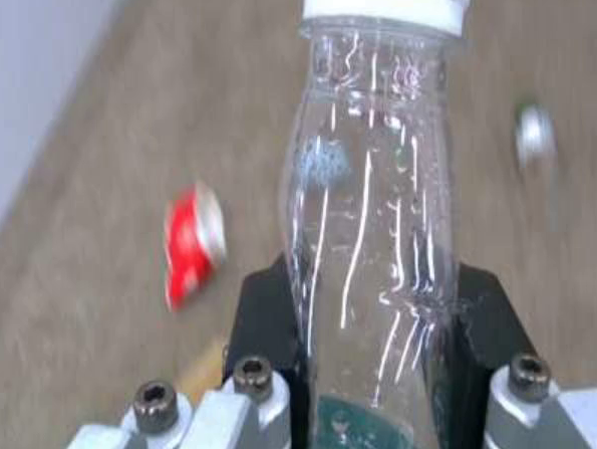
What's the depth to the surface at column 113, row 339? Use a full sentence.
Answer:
The surface at column 113, row 339 is at a depth of 781 millimeters.
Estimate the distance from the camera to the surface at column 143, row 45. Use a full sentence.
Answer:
The photo places the surface at column 143, row 45 at a depth of 1235 millimeters.
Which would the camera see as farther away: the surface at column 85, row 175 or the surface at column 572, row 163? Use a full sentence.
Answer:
Of the surface at column 85, row 175 and the surface at column 572, row 163, the camera is farther from the surface at column 85, row 175.
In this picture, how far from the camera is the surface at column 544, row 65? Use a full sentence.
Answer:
The surface at column 544, row 65 appears at a camera distance of 890 millimeters.
